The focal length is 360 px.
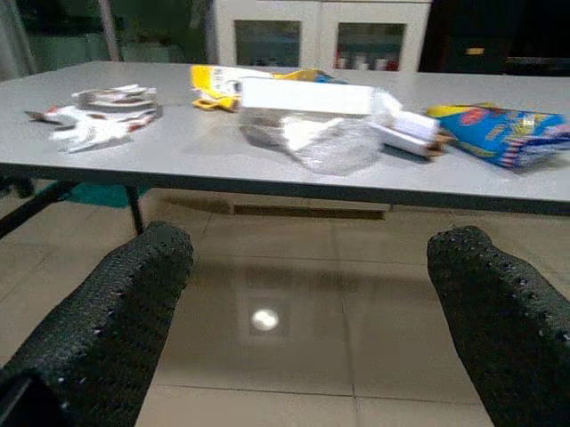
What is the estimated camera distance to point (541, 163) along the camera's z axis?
40.6 cm

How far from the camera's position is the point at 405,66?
1.304 m

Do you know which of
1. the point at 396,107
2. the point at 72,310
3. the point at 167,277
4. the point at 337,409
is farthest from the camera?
the point at 337,409

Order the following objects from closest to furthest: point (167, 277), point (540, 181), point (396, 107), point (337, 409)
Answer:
point (167, 277) → point (540, 181) → point (396, 107) → point (337, 409)

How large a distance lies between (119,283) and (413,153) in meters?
0.414

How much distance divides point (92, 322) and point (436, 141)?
0.424 m

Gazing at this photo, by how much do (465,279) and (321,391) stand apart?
948mm

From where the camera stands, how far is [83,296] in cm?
6.5

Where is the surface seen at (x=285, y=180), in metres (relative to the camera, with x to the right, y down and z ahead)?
(0.002, -0.026, 0.367)

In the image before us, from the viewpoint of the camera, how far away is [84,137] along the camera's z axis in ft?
1.392

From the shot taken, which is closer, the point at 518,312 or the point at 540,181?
the point at 518,312

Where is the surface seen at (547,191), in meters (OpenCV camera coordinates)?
(0.256, -0.013, 0.350)

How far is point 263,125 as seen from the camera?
0.427m

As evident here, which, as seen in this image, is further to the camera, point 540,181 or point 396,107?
point 396,107

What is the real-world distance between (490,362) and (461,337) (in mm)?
11

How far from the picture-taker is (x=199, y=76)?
1.909 ft

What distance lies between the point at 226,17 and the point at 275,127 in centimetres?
104.5

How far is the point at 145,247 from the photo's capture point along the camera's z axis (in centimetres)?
7.9

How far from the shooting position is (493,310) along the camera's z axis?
73 millimetres

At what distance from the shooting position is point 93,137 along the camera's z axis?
0.432 metres

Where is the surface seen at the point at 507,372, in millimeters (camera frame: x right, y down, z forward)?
(43, 32, 68)

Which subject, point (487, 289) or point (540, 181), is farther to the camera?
point (540, 181)
